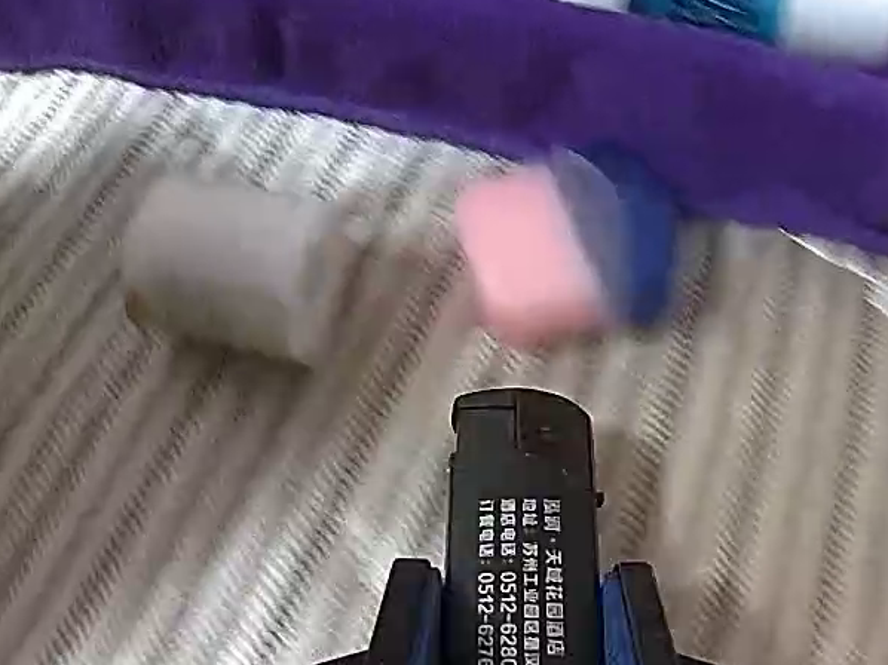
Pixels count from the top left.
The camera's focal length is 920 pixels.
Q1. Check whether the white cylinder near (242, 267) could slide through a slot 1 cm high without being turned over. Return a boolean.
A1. False

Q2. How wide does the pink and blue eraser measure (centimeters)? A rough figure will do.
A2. Close to 4 cm.

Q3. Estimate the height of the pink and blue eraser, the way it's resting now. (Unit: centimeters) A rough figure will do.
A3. It's 2 cm tall.

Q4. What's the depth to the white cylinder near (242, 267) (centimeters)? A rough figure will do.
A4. I'd estimate 14 cm.

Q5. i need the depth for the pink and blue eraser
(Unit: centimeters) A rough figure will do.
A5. Depth: 15 cm.

